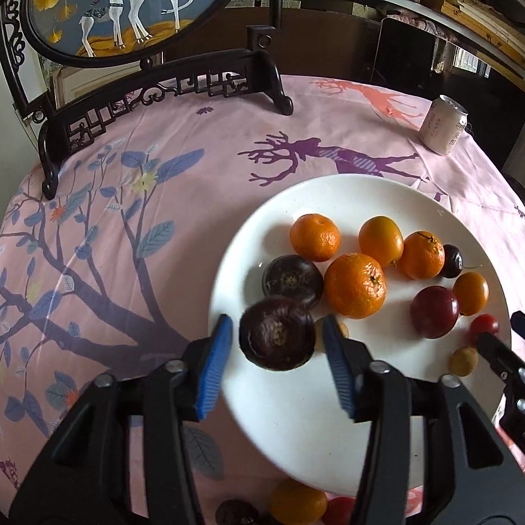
With the photo rotated by one half turn, is the dark wrinkled fruit at (x=454, y=265) to the left or right of the dark round fruit at (x=276, y=328)? Left
If the dark round fruit at (x=276, y=328) should be pushed away from the orange at (x=355, y=279), do the fingers go on its right or left side in the camera image? Right
In the image, which direction should the orange at (x=355, y=279) be nudged to increase its distance from the dark wrinkled fruit at (x=454, y=265), right or left? Left
